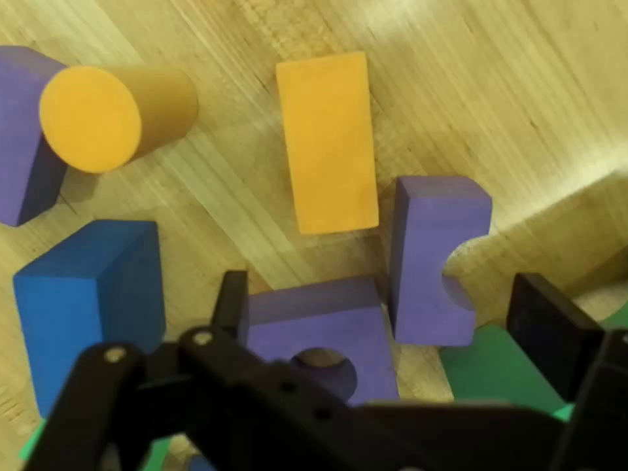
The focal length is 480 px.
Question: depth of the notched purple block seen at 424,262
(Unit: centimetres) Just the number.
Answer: 22.3

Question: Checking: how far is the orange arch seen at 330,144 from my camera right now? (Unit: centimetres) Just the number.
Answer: 20.7

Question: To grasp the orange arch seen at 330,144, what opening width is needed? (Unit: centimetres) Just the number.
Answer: 3.7

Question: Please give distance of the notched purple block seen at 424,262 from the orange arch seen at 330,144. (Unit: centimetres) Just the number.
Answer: 7.0

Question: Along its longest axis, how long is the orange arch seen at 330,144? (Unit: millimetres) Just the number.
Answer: 76

